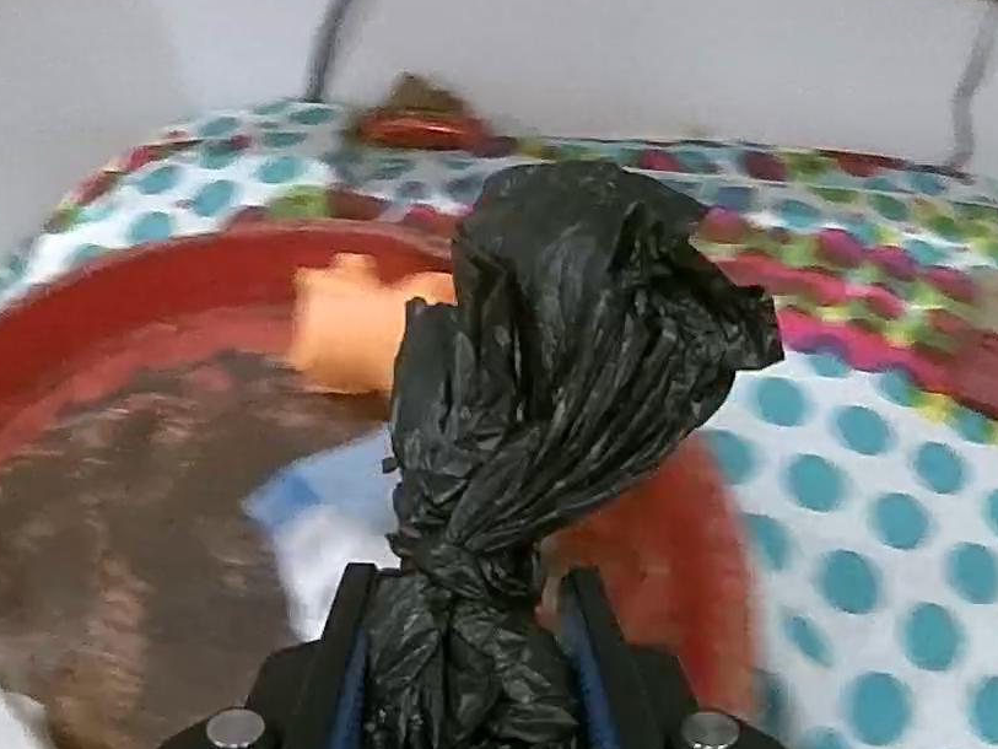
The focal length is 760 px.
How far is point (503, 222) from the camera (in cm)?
11.4
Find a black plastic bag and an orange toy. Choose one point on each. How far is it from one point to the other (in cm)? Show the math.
Black plastic bag: at (588, 341), depth: about 10.1 cm
Orange toy: at (349, 319), depth: about 25.3 cm
Difference across the image: about 5.9 cm
Depth difference = 25.3 - 10.1 = 15.2 cm
Total distance = sqrt(difference across the image^2 + depth difference^2) = sqrt(5.9^2 + 15.2^2) = 16.3 cm
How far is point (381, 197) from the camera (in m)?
0.375
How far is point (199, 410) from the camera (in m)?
0.283
